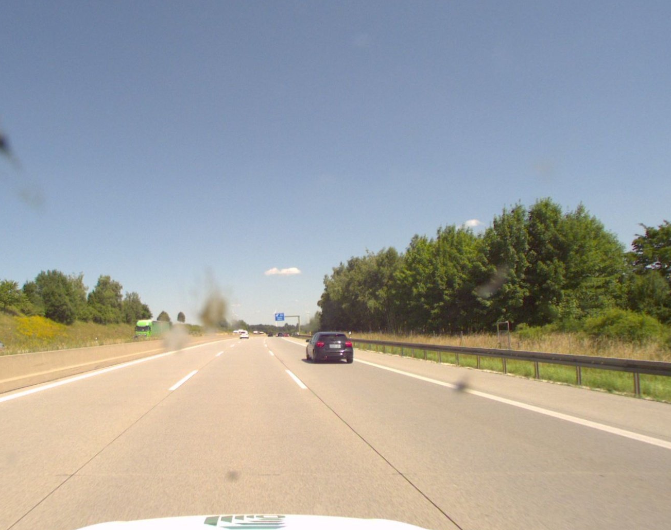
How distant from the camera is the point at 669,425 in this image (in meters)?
8.56

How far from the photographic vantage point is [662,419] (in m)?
9.06

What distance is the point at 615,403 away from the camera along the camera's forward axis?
11.0m

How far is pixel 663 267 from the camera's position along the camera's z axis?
47147 mm

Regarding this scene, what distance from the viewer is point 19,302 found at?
70381mm

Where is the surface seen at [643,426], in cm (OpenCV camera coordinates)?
(454, 247, 841)

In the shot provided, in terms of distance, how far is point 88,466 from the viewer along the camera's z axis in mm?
4938

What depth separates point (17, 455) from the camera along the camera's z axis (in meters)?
5.32

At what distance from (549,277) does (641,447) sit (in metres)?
38.0

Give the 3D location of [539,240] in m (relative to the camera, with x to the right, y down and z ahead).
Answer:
(15.71, -1.61, 44.77)

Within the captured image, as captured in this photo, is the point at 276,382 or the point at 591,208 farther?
the point at 591,208

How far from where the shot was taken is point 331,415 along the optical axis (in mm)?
8675

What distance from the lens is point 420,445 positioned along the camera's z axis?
261 inches

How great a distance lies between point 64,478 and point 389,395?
811cm

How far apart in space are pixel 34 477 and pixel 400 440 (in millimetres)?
4631

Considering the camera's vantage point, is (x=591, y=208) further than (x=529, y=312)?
Yes

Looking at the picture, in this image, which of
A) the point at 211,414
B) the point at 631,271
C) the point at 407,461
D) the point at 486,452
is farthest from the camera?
the point at 631,271

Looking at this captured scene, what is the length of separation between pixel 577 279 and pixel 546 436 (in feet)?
125

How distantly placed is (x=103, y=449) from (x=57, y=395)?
6133 mm

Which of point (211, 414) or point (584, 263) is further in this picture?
point (584, 263)

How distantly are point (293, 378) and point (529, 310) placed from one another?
107 feet

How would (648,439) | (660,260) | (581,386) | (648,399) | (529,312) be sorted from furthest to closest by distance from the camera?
(660,260) → (529,312) → (581,386) → (648,399) → (648,439)

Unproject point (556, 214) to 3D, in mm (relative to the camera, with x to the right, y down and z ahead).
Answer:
(16749, -3621, 44572)
